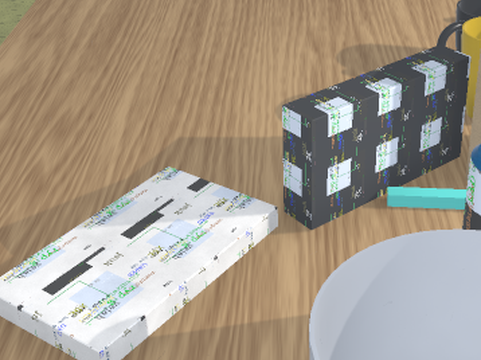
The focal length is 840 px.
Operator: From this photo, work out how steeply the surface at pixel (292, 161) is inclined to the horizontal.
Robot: 90 degrees.
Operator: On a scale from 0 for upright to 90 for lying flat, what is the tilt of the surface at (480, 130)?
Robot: 0 degrees.
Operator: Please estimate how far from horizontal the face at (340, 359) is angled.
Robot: 85 degrees.
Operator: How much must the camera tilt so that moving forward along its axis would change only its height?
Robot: 58 degrees.
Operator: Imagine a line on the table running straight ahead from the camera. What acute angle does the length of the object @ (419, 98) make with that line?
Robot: 55 degrees.
